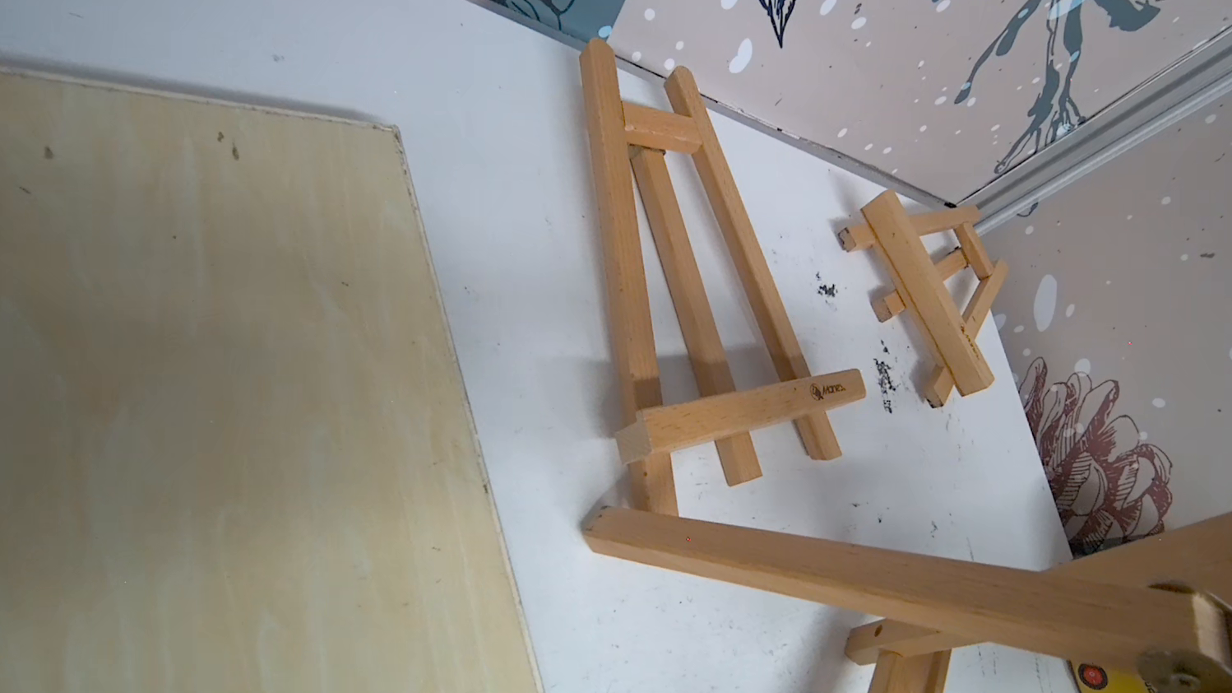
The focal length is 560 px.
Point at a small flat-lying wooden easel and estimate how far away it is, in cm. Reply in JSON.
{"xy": [891, 233], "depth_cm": 50.5}
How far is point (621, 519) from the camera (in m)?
0.264
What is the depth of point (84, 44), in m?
0.213
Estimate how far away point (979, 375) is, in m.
0.503
